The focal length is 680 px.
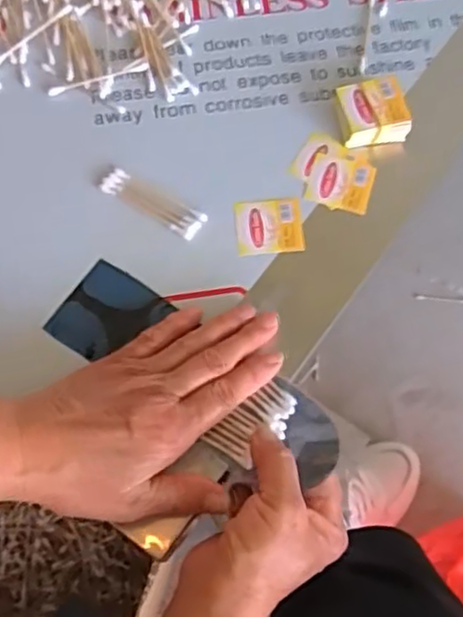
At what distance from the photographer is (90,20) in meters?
0.52

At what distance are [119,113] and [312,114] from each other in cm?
13.8

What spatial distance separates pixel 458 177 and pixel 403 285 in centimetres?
19.0

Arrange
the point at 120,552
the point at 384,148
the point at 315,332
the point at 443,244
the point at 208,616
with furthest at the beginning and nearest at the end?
the point at 443,244, the point at 120,552, the point at 384,148, the point at 315,332, the point at 208,616

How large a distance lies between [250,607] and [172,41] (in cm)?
39.3

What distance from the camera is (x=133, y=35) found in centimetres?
51.1

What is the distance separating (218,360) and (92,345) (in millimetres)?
84

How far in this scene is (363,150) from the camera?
1.587ft

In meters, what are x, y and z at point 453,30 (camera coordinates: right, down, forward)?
(0.173, -0.216, 0.518)

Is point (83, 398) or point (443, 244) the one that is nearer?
point (83, 398)

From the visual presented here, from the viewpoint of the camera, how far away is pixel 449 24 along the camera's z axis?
520mm

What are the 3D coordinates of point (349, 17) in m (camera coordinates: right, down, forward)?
(0.092, -0.225, 0.521)

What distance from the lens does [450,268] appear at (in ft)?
3.09

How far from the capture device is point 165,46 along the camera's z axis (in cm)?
50.9

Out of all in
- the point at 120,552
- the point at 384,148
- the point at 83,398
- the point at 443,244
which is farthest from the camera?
the point at 443,244

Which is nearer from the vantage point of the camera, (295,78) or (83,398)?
(83,398)

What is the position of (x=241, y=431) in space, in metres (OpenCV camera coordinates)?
(0.006, 0.073, 0.401)

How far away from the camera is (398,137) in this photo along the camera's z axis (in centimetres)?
47.1

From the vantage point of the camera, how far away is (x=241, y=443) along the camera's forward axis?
0.40m

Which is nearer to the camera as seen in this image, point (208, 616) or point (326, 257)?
point (208, 616)

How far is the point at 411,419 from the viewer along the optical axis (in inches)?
34.37

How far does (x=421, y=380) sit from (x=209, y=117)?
533 mm

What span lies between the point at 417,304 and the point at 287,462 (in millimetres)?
612
